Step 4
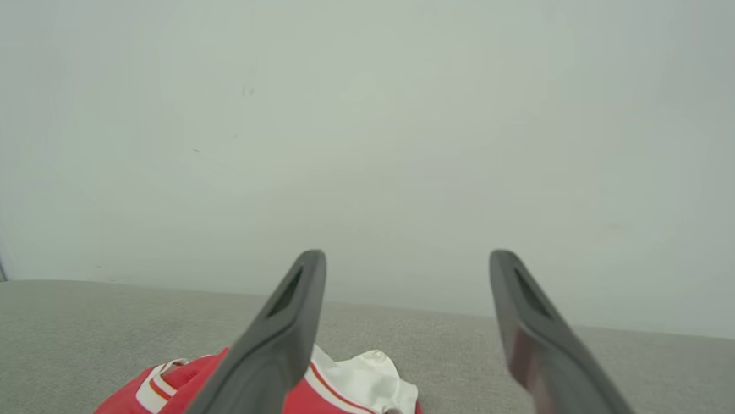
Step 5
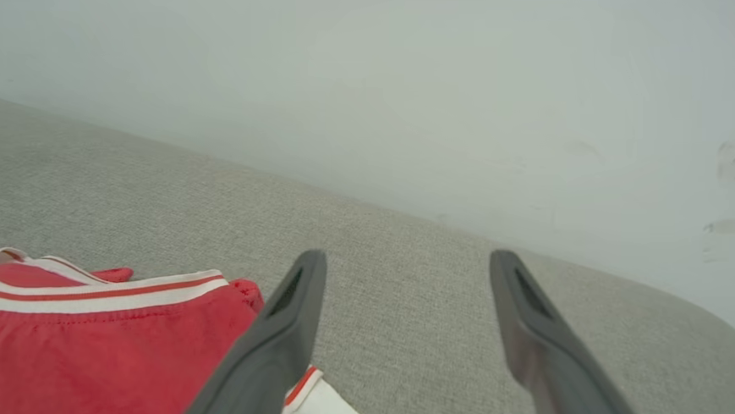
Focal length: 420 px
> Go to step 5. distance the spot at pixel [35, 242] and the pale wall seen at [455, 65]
443mm
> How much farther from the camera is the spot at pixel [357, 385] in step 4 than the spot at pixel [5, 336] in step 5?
92mm
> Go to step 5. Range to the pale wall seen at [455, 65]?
504mm
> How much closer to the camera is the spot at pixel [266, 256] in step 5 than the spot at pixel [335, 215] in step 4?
343mm
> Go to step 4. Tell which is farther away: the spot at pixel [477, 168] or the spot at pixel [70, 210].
The spot at pixel [70, 210]
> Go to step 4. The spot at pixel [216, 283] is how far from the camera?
769mm
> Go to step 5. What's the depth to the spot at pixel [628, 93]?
452mm
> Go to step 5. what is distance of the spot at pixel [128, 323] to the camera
203mm
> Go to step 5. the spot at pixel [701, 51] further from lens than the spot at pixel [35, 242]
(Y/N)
Y
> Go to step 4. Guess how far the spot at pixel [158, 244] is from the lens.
787mm
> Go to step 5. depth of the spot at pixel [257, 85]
600mm
